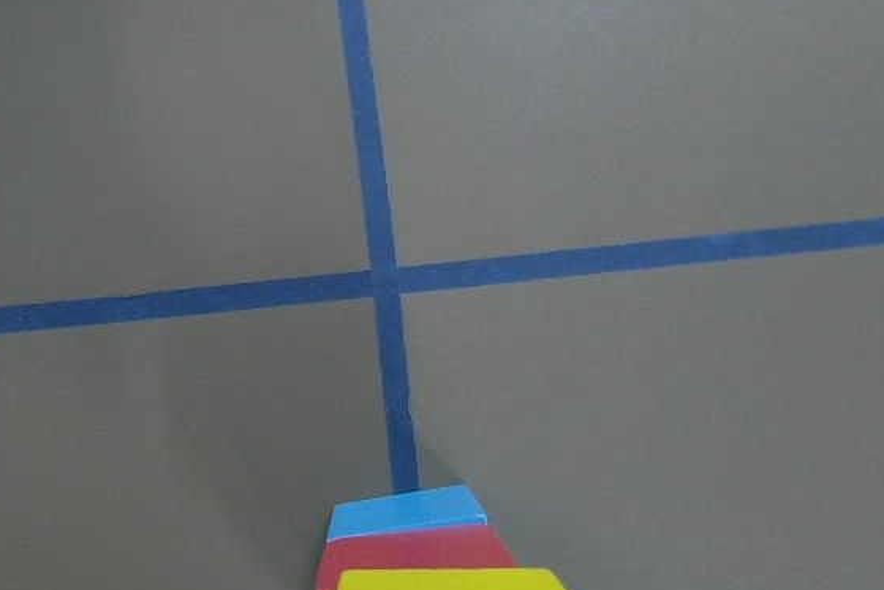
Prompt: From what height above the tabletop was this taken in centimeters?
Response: 27.3

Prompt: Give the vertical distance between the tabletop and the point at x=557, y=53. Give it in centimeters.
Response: 0.0

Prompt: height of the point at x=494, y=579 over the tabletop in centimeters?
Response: 11.0

